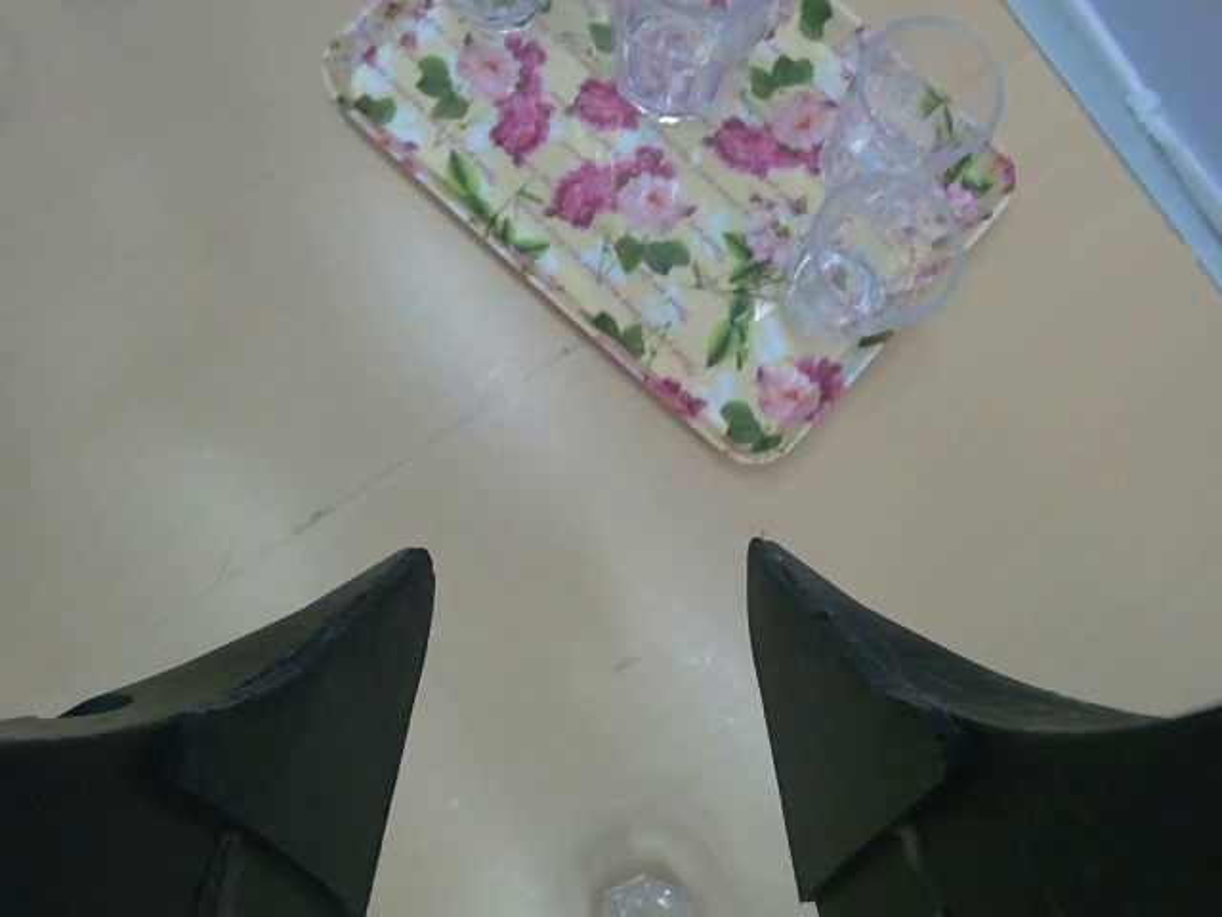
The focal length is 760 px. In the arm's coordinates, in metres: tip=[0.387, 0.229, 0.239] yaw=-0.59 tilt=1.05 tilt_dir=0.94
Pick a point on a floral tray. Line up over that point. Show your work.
Floral tray: pixel (659, 234)
Going straight down, the gripper lands at: (575, 583)
Error right in the picture ~ 0.042 m
Error up in the picture ~ 0.169 m
Picture right, in the arm's axes = (cos(yaw), sin(yaw)) = (cos(-0.59), sin(-0.59)) = (0.831, -0.556)
Picture up, in the arm's axes = (-sin(yaw), cos(yaw)) = (0.556, 0.831)
Move = error right * picture right + error up * picture up = 0.042 * (0.831, -0.556) + 0.169 * (0.556, 0.831) = (0.129, 0.117) m
Target = tip + move = (0.387, 0.229) + (0.129, 0.117) = (0.516, 0.346) m
Length of the move = sqrt(0.129**2 + 0.117**2) = 0.174 m
Lined up before moving (within 0.02 m)? 0.174 >= 0.02, so no
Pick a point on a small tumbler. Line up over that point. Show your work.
Small tumbler: pixel (923, 104)
Going straight down, the gripper lands at: (575, 583)
Error right in the picture ~ 0.178 m
Error up in the picture ~ 0.238 m
Picture right, in the arm's axes = (cos(yaw), sin(yaw)) = (cos(-0.59), sin(-0.59)) = (0.831, -0.556)
Picture up, in the arm's axes = (-sin(yaw), cos(yaw)) = (0.556, 0.831)
Move = error right * picture right + error up * picture up = 0.178 * (0.831, -0.556) + 0.238 * (0.556, 0.831) = (0.280, 0.099) m
Target = tip + move = (0.387, 0.229) + (0.280, 0.099) = (0.667, 0.328) m
Length of the move = sqrt(0.280**2 + 0.099**2) = 0.297 m
Lined up before moving (within 0.02 m)? 0.297 >= 0.02, so no
